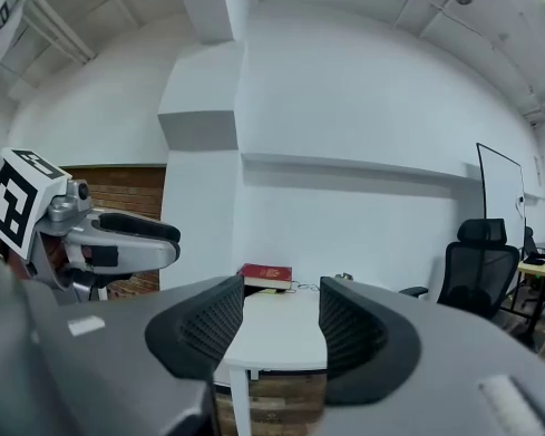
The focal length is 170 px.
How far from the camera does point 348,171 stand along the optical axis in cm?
94.0

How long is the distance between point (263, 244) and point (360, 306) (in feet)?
3.075

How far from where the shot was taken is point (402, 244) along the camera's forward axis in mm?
929

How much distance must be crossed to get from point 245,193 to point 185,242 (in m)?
0.427

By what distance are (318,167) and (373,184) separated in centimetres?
37.4

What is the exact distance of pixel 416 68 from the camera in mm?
749

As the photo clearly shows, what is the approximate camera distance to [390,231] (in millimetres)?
934

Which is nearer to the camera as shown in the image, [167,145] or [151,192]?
[167,145]

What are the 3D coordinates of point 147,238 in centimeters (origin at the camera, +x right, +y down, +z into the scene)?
(-11.5, 2.1, 13.8)

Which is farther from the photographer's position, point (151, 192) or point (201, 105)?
point (151, 192)

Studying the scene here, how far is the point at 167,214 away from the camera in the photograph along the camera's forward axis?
809 millimetres

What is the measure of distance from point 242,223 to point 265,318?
1.740 feet

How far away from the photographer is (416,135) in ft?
2.512

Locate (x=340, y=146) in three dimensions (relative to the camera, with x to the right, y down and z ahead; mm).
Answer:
(356, -370, 790)

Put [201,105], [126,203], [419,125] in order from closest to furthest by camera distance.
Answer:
1. [201,105]
2. [419,125]
3. [126,203]

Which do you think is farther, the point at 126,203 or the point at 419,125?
the point at 126,203

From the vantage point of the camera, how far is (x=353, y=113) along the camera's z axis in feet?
2.568

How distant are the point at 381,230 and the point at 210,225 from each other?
39.05 inches

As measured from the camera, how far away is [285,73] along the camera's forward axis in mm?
793

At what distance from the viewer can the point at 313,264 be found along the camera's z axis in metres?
0.968

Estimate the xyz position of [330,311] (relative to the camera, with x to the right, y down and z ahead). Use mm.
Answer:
(31, 51, 84)

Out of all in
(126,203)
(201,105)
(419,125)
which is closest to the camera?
(201,105)

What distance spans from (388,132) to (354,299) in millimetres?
1089
